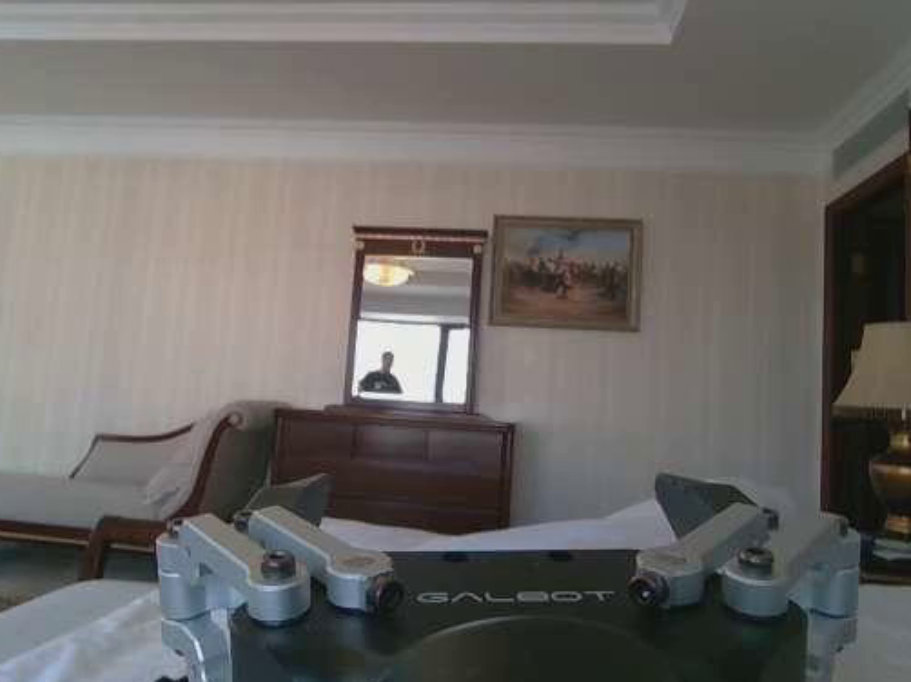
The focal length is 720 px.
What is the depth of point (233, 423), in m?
3.221
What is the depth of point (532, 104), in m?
3.659
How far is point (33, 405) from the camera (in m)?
4.100
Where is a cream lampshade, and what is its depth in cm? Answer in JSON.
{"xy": [906, 374], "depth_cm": 231.5}
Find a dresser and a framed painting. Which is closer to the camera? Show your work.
Dresser: pixel (409, 470), depth ~ 337.8 cm
Framed painting: pixel (563, 271), depth ~ 387.3 cm
Comparison: 337.8 < 387.3
Closer: dresser
